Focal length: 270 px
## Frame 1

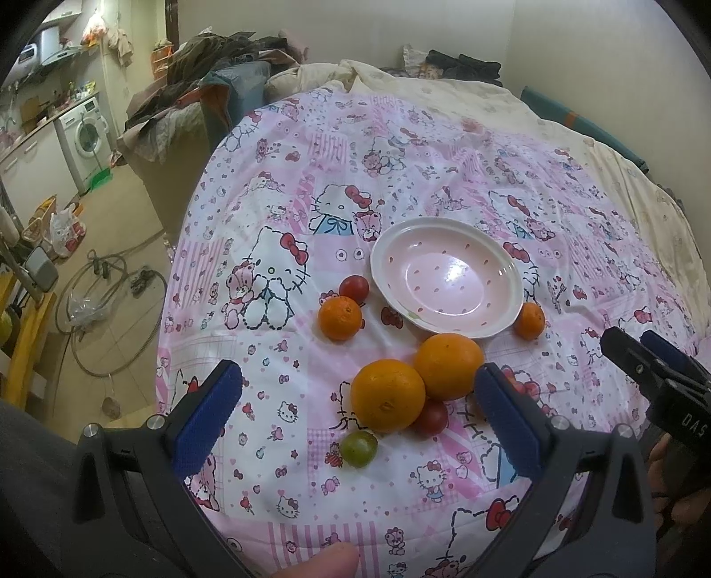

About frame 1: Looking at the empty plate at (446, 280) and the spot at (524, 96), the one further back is the spot at (524, 96).
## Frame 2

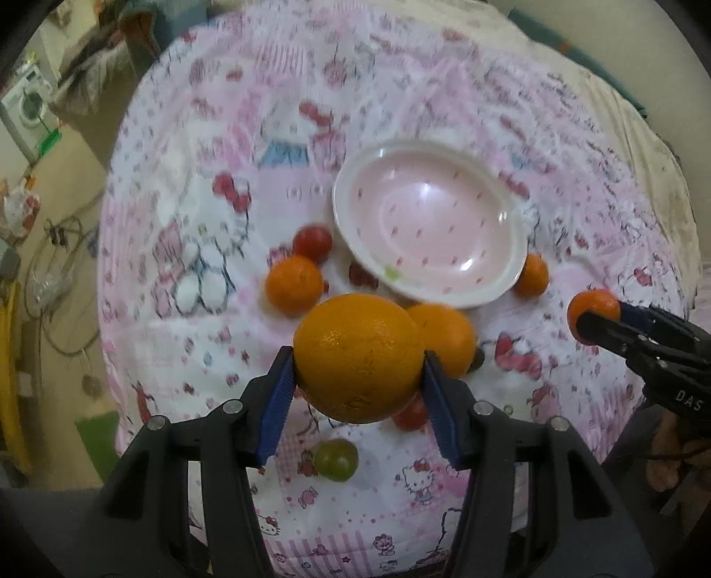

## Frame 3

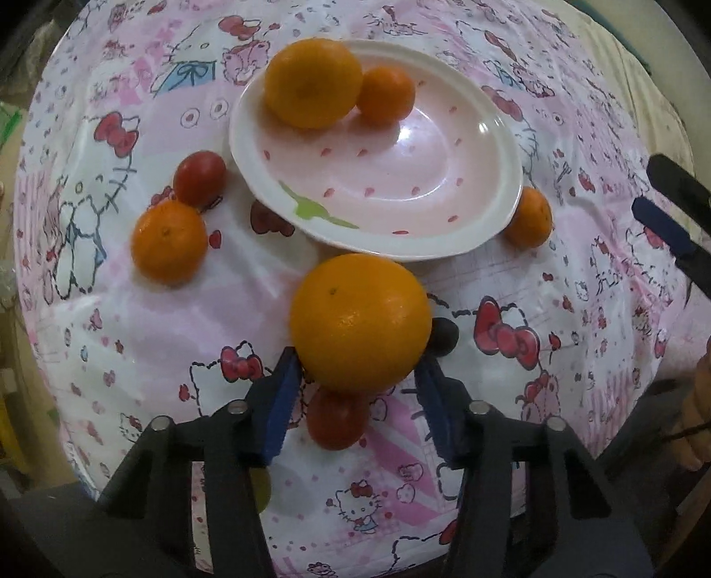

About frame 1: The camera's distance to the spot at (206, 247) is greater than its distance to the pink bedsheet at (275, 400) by 133 mm.
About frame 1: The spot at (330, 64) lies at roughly 790 mm from the camera.
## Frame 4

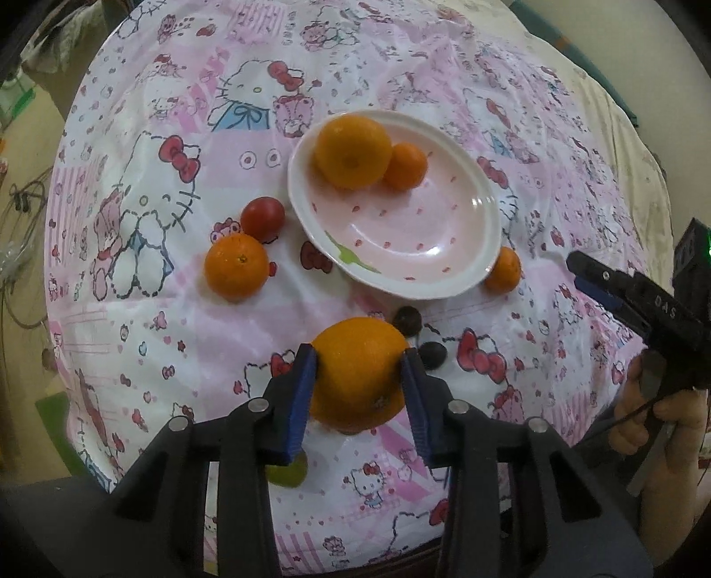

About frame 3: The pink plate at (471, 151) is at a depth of 180 mm.
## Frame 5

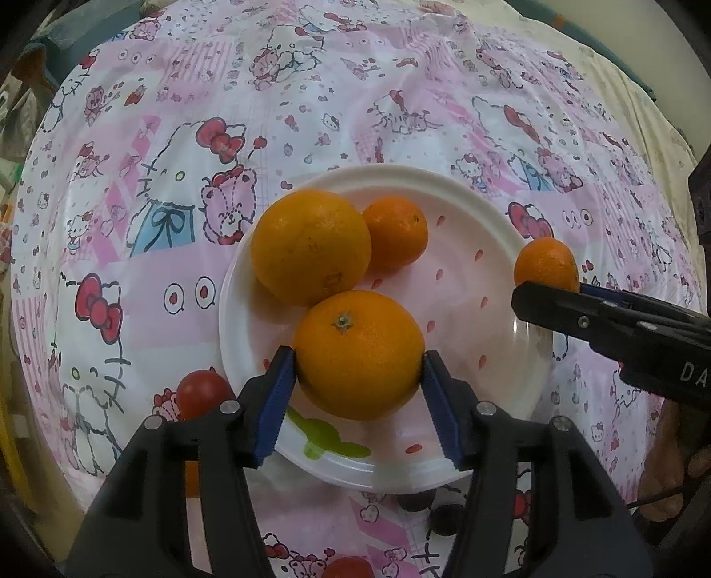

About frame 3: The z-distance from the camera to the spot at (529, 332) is 158 mm.
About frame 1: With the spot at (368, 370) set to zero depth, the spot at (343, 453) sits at -32 mm.
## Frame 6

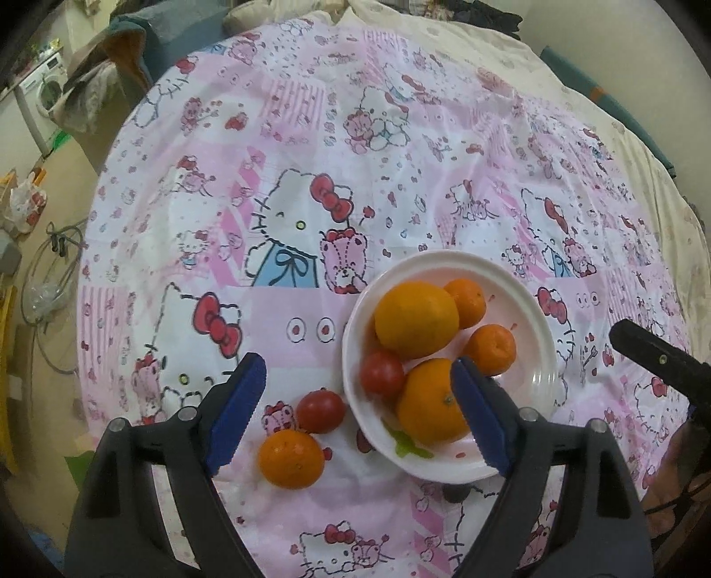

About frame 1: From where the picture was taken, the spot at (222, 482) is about 157 mm away.
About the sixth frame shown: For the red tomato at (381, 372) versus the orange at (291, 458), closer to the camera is the orange.
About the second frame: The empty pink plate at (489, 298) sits 211 mm from the camera.
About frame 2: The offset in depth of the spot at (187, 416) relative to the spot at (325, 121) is -135 mm.
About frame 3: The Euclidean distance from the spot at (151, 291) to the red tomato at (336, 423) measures 118 mm.
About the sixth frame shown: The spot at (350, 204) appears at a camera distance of 255 mm.
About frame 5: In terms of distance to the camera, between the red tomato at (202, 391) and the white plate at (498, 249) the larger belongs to the white plate.
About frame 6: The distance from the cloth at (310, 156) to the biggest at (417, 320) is 214 mm.
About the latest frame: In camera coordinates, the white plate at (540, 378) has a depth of 202 mm.
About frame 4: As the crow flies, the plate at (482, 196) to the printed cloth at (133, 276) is 309 mm.
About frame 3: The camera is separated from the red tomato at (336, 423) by 111 mm.
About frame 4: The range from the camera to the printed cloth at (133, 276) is 137 mm.
